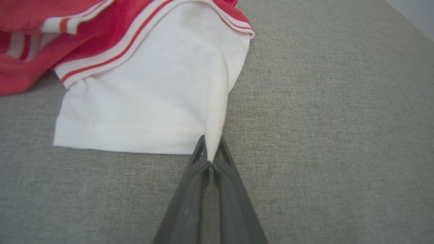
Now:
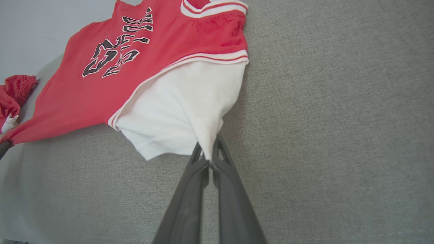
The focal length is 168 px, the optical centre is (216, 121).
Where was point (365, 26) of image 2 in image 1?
[398, 125]
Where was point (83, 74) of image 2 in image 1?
out of view
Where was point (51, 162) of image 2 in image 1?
out of view
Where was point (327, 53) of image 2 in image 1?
[363, 148]
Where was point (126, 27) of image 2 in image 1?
out of view
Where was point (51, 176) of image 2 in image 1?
out of view
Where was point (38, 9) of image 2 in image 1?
out of view
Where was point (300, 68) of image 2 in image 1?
[331, 161]
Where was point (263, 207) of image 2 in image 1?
out of view
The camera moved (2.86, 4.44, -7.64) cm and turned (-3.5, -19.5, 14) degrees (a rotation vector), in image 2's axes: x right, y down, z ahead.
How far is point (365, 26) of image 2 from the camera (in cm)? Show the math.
Match in image 1: (398, 125)
Lens distortion: too large to triangulate
Depth by eye ≈ 14.1 cm
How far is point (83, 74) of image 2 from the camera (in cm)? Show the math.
Match in image 1: out of view, so can't triangulate
Depth by eye ≈ 27.2 cm
